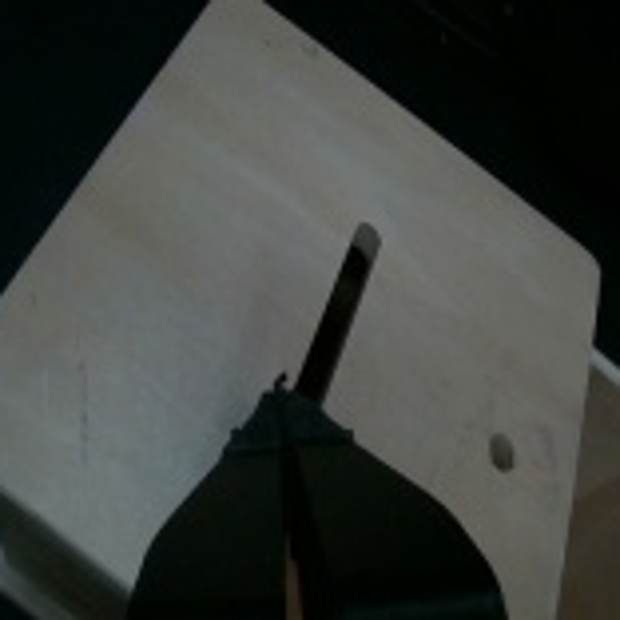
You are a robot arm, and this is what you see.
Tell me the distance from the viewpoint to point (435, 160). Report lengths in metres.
0.208 m

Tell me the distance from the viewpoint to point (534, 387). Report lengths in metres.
0.186 m

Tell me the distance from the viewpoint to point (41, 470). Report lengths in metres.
0.139 m

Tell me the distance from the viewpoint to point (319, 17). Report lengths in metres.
0.392 m

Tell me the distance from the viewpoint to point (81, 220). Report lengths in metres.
0.163 m

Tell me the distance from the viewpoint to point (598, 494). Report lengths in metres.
0.243 m

